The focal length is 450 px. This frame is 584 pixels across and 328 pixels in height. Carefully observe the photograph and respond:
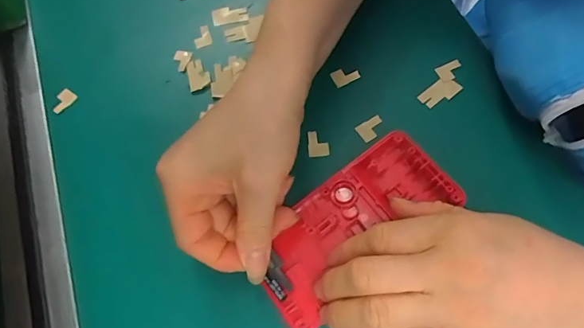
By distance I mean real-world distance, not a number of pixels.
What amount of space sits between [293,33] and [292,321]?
15.4cm

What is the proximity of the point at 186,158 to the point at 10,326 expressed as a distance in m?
0.157

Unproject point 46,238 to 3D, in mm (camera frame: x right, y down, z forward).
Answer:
(-151, 46, 292)

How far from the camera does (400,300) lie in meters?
0.206

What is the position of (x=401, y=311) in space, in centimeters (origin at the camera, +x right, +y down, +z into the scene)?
(5.0, 6.6, 20.4)

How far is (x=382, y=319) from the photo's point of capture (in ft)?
0.672

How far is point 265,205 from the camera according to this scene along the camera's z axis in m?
0.232

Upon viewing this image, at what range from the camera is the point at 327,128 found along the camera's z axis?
0.987 feet

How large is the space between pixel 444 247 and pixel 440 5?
0.635ft

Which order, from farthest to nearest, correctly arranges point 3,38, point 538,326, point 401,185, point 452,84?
1. point 3,38
2. point 452,84
3. point 401,185
4. point 538,326

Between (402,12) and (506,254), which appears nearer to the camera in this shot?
(506,254)

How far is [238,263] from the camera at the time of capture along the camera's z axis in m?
0.248

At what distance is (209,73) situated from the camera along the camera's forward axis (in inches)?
12.81

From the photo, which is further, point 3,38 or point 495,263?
point 3,38

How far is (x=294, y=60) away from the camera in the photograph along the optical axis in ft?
0.769

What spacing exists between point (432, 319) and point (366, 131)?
0.131m

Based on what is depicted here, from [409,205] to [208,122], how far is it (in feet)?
0.378

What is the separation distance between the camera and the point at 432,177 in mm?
263

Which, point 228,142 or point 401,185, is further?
point 401,185

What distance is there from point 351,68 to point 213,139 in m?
0.130

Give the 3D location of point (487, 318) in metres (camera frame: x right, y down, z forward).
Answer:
(0.084, 0.066, 0.193)

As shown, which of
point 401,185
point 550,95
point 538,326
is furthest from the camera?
point 401,185

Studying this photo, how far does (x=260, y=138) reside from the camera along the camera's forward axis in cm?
22.7
